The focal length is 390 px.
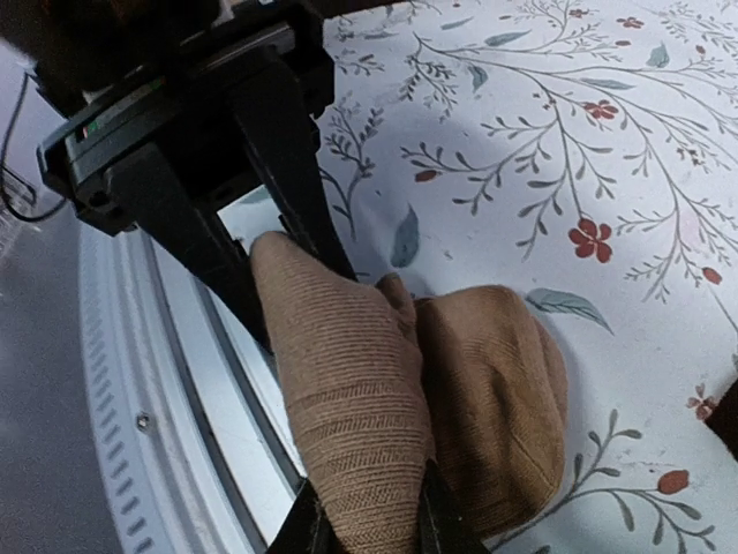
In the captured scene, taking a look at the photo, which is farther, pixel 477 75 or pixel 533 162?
pixel 477 75

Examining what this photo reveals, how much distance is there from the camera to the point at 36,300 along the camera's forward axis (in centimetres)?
30.6

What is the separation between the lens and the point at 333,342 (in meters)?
0.08

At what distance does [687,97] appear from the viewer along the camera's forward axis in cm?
13.3

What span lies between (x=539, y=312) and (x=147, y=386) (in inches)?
7.38

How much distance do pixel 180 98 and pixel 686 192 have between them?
17.8 cm

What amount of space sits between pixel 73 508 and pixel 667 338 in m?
0.30

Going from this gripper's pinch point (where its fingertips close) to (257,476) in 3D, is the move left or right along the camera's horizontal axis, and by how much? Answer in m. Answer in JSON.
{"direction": "left", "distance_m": 0.045}

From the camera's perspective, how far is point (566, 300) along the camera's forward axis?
12.1cm

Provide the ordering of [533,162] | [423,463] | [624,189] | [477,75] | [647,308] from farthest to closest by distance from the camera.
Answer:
[477,75] > [533,162] > [624,189] > [647,308] > [423,463]

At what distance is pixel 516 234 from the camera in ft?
0.46

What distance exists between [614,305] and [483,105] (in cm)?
11.8

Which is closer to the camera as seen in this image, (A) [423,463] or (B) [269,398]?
(A) [423,463]

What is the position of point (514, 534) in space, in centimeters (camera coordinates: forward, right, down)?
(9.3, 4.2, 7.7)

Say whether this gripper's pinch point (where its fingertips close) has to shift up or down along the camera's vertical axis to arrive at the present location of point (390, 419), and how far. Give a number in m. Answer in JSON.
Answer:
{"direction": "up", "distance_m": 0.023}

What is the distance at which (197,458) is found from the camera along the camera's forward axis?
0.480 ft

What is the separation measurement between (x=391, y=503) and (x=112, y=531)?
7.08 inches

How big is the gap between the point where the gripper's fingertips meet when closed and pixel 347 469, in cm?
2.8

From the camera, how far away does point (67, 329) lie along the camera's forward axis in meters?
0.24

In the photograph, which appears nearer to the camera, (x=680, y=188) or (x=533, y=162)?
(x=680, y=188)

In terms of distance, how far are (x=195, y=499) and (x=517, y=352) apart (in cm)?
14.0

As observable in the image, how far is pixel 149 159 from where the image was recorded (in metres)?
0.09

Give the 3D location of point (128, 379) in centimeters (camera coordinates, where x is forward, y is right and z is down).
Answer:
(18.6, -13.6, 5.9)

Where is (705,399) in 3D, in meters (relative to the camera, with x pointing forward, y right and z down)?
(0.086, 0.103, 0.039)

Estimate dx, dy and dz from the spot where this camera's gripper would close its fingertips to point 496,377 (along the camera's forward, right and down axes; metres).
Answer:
(0.012, 0.034, -0.023)

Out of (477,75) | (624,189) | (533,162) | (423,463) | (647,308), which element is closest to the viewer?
(423,463)

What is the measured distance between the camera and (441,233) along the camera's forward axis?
15.4cm
